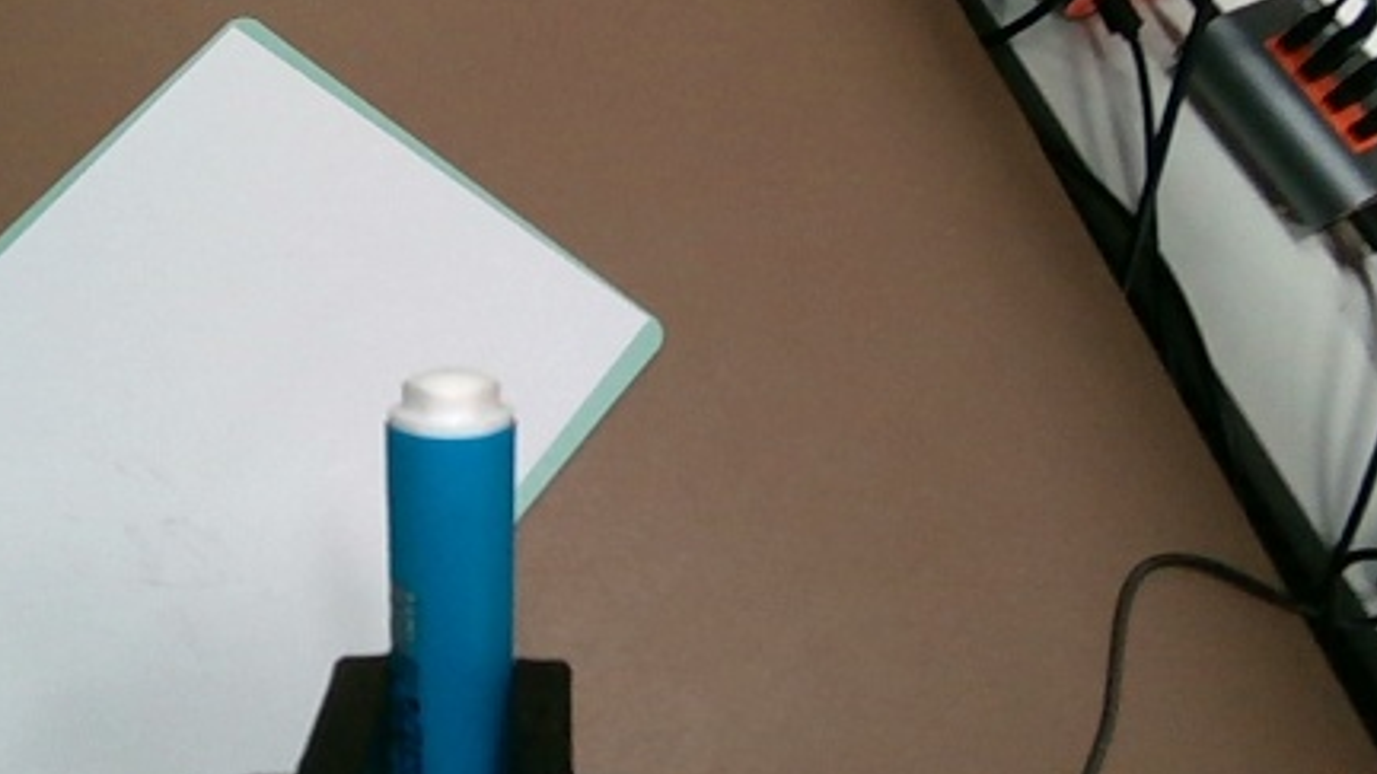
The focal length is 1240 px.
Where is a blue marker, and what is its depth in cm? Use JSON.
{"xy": [451, 444], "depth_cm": 14.7}
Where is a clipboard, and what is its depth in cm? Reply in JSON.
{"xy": [55, 571], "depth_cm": 42.3}
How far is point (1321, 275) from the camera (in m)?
0.49
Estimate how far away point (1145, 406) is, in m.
0.46
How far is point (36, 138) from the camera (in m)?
0.49
